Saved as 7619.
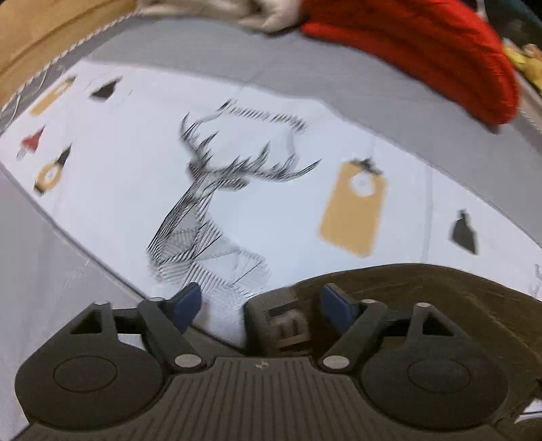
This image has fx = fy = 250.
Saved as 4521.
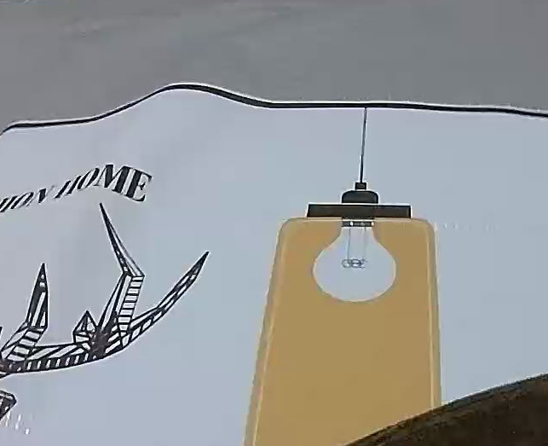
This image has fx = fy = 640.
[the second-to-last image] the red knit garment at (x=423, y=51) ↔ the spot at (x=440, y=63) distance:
4.7 centimeters
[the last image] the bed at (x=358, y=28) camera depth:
38.1 centimeters
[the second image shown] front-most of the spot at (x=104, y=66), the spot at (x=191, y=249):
The spot at (x=191, y=249)
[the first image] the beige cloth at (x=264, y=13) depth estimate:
40.8 centimeters
